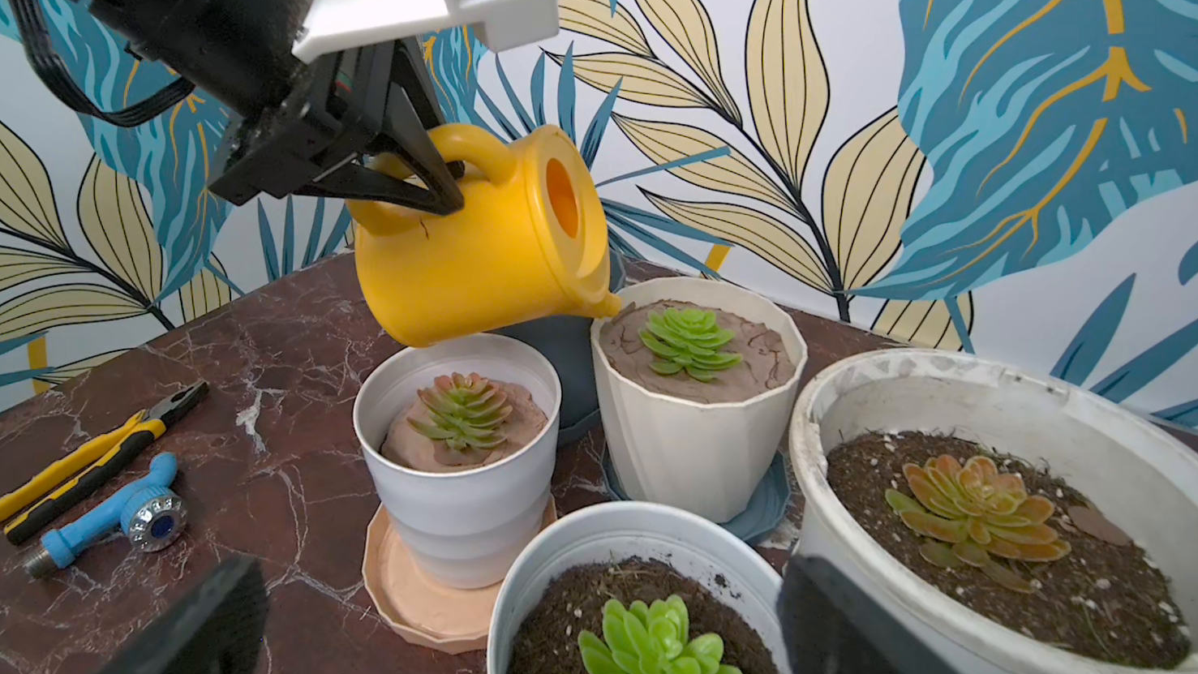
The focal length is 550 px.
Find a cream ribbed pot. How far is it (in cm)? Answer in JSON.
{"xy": [697, 435], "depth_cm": 32.0}
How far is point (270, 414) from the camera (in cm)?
52.8
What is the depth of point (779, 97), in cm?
56.3
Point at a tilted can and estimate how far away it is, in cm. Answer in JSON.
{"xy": [470, 265], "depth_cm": 28.0}
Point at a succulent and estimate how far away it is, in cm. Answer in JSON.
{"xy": [684, 340], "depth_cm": 36.4}
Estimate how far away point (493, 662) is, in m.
0.212
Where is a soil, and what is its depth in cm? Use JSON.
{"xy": [756, 356], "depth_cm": 37.7}
